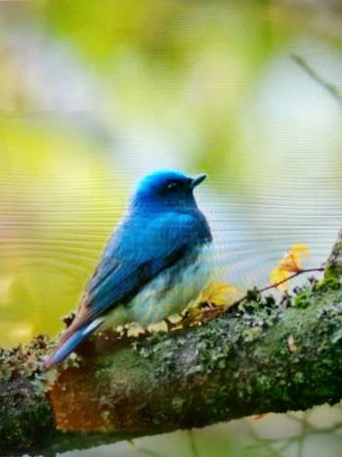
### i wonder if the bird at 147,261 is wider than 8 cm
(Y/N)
N

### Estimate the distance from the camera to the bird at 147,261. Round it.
approx. 70 cm

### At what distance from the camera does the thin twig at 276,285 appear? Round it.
approx. 70 cm

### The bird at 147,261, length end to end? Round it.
approx. 14 cm

